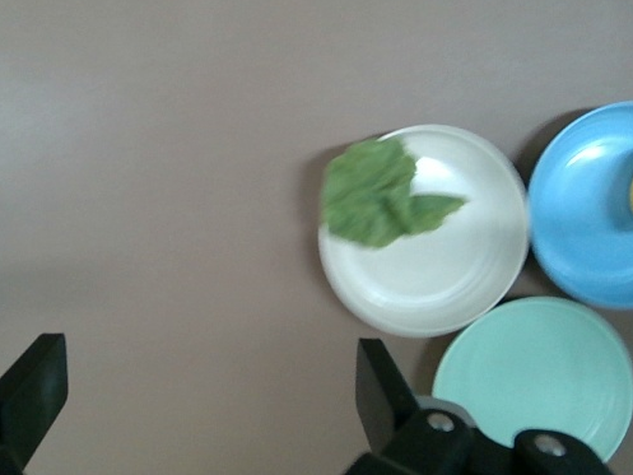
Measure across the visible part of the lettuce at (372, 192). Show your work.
True size ≈ 10.6 cm
Endpoints: (336, 158), (415, 234)
Size in pixels = √((415 − 336)² + (234 − 158)²) = 110 px
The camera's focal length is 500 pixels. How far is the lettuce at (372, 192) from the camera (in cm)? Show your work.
Depth = focal length × true size ÷ size in pixels = 500 × 10.6 ÷ 110 = 48.2 cm
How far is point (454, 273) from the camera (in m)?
0.478
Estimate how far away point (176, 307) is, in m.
0.482
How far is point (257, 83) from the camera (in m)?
0.474
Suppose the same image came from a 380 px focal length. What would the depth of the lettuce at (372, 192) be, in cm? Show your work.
Depth = focal length × true size ÷ size in pixels = 380 × 10.6 ÷ 110 = 36.6 cm
